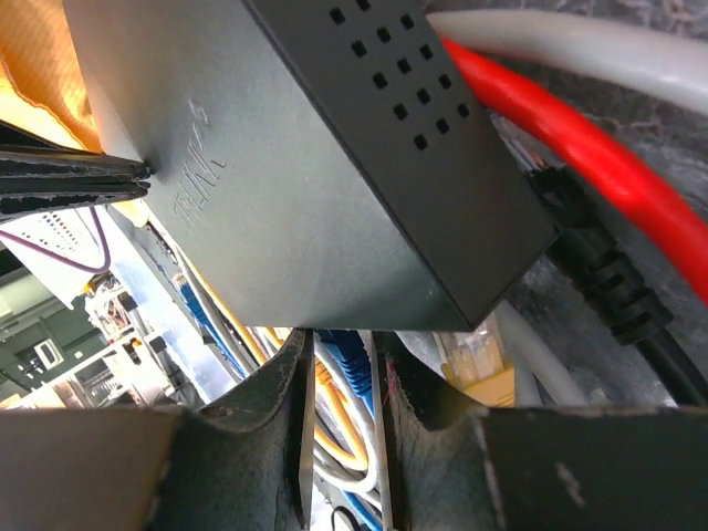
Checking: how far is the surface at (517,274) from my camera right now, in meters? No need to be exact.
The depth is 0.07 meters.
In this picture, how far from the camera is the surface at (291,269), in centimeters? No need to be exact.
The camera is 10 centimeters from the surface at (291,269).
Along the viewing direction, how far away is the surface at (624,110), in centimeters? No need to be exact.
Close to 7 centimeters.
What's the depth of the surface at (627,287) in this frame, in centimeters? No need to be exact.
8 centimeters or so.
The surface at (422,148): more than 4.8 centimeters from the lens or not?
Yes.
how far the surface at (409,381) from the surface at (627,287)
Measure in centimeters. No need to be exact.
Straight line: 4 centimeters.
